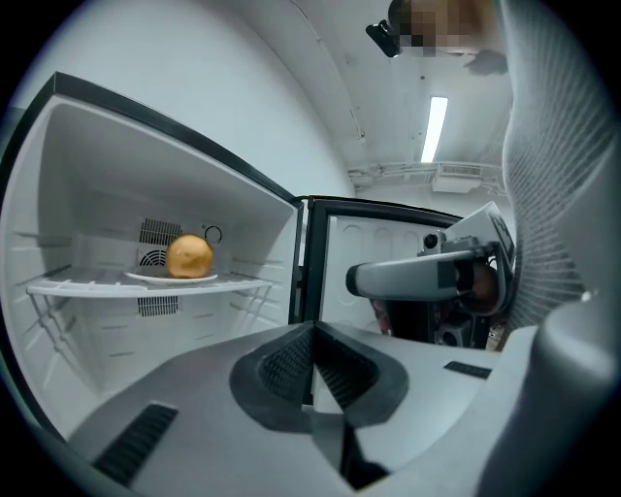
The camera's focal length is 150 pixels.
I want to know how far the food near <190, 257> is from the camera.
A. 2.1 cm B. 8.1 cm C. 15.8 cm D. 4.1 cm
C
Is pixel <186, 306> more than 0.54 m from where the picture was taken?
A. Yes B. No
B
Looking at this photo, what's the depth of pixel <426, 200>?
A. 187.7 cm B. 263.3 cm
B
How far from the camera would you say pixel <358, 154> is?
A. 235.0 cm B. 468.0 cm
A
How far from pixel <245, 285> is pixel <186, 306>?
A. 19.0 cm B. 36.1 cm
A
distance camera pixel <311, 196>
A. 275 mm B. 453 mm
A
